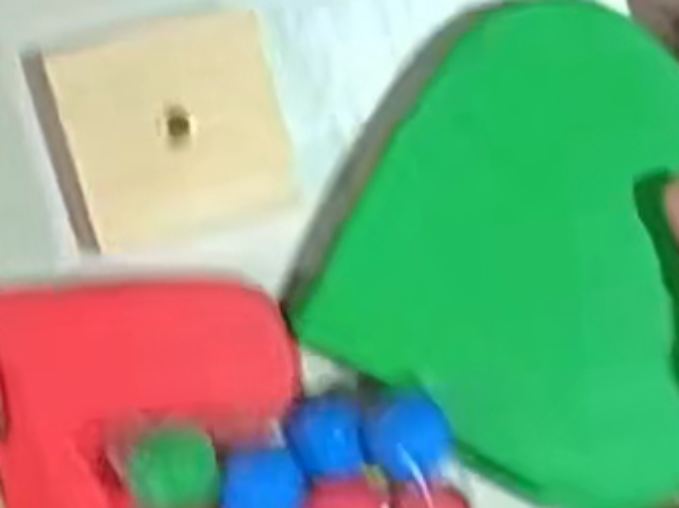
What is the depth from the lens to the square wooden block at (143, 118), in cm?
34.0
